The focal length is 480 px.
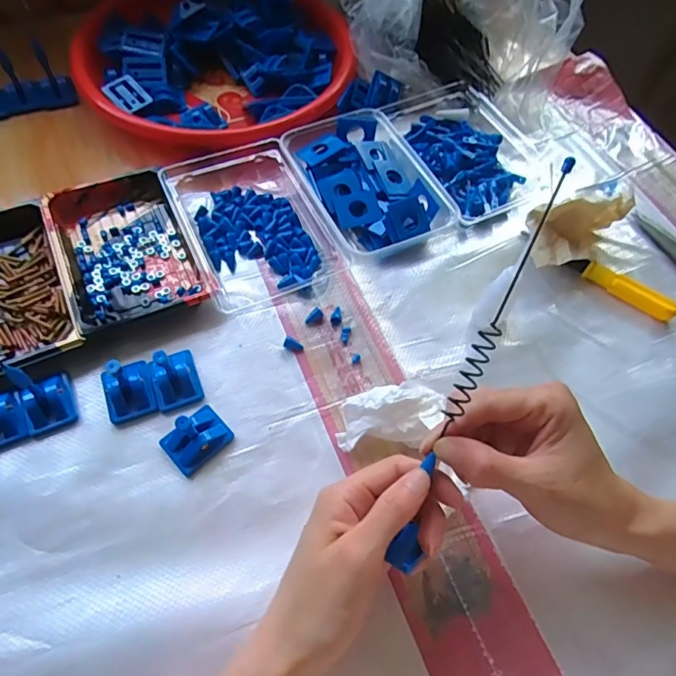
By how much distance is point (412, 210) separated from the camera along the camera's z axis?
442 mm

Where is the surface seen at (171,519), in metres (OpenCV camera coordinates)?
(-0.113, 0.123, 0.330)

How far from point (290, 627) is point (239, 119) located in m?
0.488

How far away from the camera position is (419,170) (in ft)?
1.508

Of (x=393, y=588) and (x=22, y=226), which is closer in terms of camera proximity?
(x=393, y=588)

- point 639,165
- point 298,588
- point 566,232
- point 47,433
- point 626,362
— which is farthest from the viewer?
point 639,165

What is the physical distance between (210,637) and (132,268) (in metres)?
0.293

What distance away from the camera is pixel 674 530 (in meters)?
0.273

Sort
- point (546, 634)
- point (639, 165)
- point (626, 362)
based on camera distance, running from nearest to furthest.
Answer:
point (546, 634)
point (626, 362)
point (639, 165)

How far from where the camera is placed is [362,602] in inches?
9.24

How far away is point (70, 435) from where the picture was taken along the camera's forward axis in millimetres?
354

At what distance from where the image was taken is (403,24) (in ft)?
1.713

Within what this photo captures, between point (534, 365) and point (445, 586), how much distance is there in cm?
18.6

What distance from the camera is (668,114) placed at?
4.555 feet

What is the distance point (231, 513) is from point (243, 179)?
1.058 ft

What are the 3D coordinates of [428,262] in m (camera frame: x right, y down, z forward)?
(0.084, -0.070, 0.448)

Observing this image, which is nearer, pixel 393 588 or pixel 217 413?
pixel 393 588

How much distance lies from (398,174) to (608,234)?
216 mm

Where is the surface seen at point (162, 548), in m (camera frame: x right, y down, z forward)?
(-0.116, 0.139, 0.320)

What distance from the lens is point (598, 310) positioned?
43.0cm

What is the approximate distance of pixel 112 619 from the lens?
11.69 inches

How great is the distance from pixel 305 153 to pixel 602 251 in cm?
30.6

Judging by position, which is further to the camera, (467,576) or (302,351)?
(302,351)
